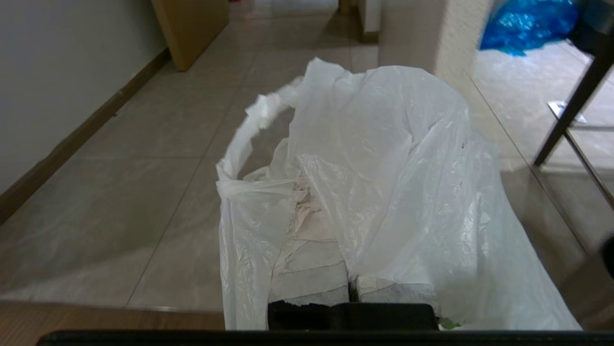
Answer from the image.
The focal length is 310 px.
Q1. Please determine how far apart pixel (209, 74) and pixel (354, 20) are.
a) 27 centimetres b) 58 centimetres c) 13 centimetres d) 124 centimetres
A1. d) 124 centimetres

Q2. Of pixel (585, 184) and pixel (209, 74), which is a longer way from the camera?
a) pixel (585, 184) b) pixel (209, 74)
A2. b) pixel (209, 74)

Q3. Which lies at a shorter distance from the camera: pixel (158, 179) or pixel (133, 48)?
a) pixel (158, 179) b) pixel (133, 48)
A3. a) pixel (158, 179)

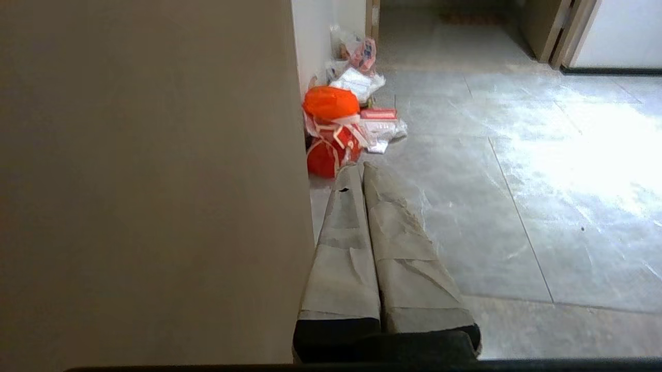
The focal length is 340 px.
Q4. Please determine how far apart pixel (583, 323) and pixel (480, 194) are.
a) 49 centimetres b) 23 centimetres c) 5 centimetres d) 11 centimetres
A4. a) 49 centimetres

Q5. Of pixel (509, 166) and pixel (583, 323), which is a longer way from the camera?
a) pixel (509, 166) b) pixel (583, 323)
A5. a) pixel (509, 166)

Q6. Which lies at a shorter distance from the camera: pixel (634, 127) or pixel (597, 70)?
a) pixel (597, 70) b) pixel (634, 127)
A6. b) pixel (634, 127)

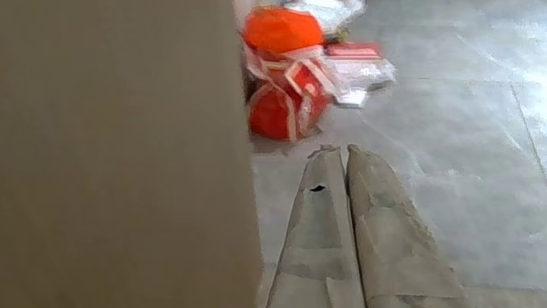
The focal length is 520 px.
Q7. Please determine how far apart pixel (542, 73) and pixel (202, 106) are.
a) 105 centimetres b) 75 centimetres c) 208 centimetres d) 148 centimetres
A7. d) 148 centimetres

Q8. Of pixel (421, 91) and pixel (271, 27), which is a longer way from the camera?
a) pixel (271, 27) b) pixel (421, 91)
A8. b) pixel (421, 91)

Q9. Which lies at a shorter distance from the camera: pixel (542, 73) or pixel (72, 42)?
a) pixel (72, 42) b) pixel (542, 73)
A9. a) pixel (72, 42)

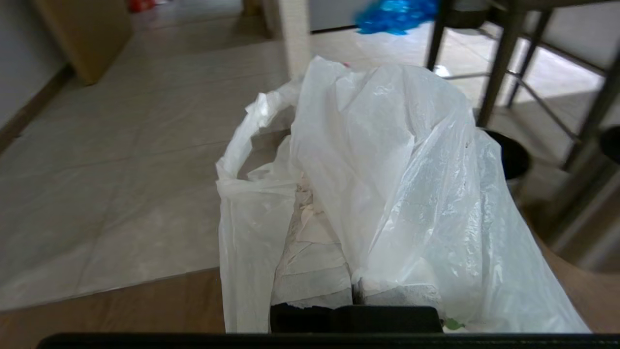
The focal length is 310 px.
Q10. Please determine how far apart pixel (579, 55) and pixel (584, 57) are. (Unit: cm)
A10. 3 centimetres.

Q11. Of pixel (80, 130) and pixel (64, 97), which is a longer way from the camera?
a) pixel (64, 97) b) pixel (80, 130)
A11. a) pixel (64, 97)

Q12. Which lies at a shorter distance from the camera: pixel (129, 46) or pixel (579, 55)?
a) pixel (129, 46) b) pixel (579, 55)
A12. b) pixel (579, 55)

